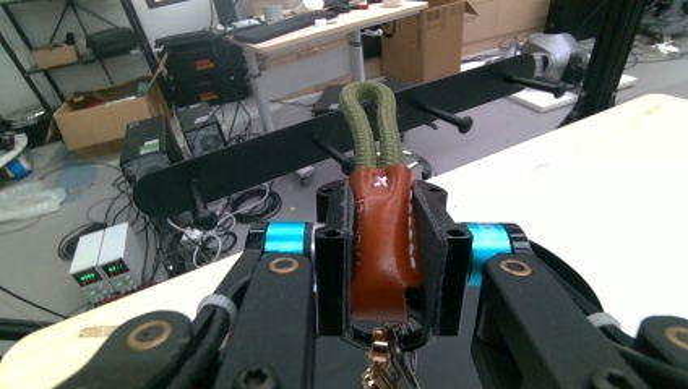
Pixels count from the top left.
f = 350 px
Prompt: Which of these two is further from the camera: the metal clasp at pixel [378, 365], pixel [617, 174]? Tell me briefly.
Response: Pixel [617, 174], it's more distant.

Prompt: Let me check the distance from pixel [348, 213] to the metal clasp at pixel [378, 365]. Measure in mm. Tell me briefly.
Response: Roughly 39 millimeters.

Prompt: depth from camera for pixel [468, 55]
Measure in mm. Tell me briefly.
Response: 2874 millimeters or so.

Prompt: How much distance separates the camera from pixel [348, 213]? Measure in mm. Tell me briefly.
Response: The depth is 88 millimeters.

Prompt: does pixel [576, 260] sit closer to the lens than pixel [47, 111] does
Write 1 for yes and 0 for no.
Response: 1

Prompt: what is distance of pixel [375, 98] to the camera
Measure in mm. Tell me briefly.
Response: I'd say 143 millimeters.

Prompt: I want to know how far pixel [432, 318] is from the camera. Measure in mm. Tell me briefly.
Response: Looks like 81 millimeters.

